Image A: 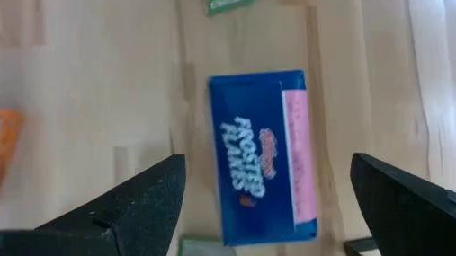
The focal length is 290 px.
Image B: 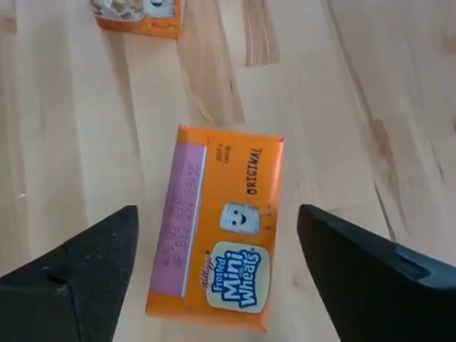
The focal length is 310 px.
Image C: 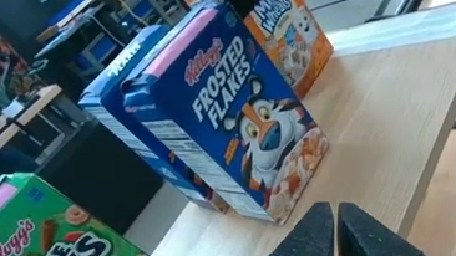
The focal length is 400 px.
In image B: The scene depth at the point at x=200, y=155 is 0.116 m.
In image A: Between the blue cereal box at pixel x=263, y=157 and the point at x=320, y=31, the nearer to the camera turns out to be the blue cereal box at pixel x=263, y=157.
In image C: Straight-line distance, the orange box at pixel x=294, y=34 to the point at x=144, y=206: 2.394 m.
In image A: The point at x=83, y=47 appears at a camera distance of 0.231 m.
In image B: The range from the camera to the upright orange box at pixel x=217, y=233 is 0.111 m.
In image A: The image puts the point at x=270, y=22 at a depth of 0.245 m.
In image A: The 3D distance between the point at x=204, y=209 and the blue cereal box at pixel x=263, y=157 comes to 0.138 m.
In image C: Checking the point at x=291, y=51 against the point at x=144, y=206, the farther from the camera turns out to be the point at x=144, y=206.
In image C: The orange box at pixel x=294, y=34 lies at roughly 0.346 m from the camera.
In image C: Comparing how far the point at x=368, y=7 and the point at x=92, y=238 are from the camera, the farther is the point at x=368, y=7.
